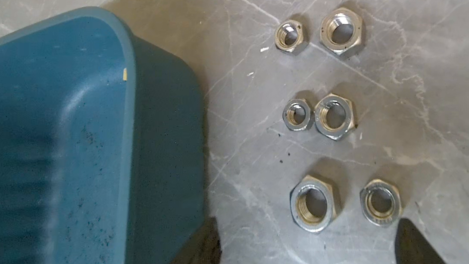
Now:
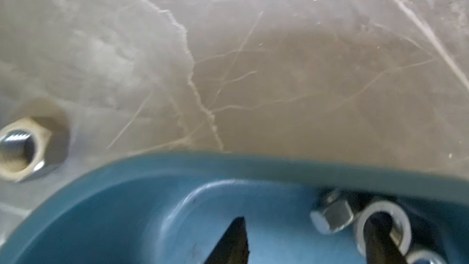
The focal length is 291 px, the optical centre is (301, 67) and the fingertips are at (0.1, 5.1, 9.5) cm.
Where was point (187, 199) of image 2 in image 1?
[75, 100]
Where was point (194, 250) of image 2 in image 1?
[83, 130]
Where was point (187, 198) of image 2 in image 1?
[75, 99]
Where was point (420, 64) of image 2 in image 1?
out of view
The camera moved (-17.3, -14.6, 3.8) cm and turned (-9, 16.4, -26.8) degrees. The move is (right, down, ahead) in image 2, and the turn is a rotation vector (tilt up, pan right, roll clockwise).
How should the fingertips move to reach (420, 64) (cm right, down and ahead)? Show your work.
In image 1: out of view, so can't triangulate
Depth ~ 14.7 cm
Right of the camera = (x - centre x) * depth / focal length = (420 - 301) * 14.7 / 291 = 6.0 cm
Down from the camera = (y - centre y) * depth / focal length = (64 - 67) * 14.7 / 291 = -0.2 cm
From the fingertips = (right, down, depth) - fingertips = (6.0, -0.2, 14.7) - (0.1, 5.1, 9.5) = (5.9, -5.3, 5.2) cm
Between the fingers? no
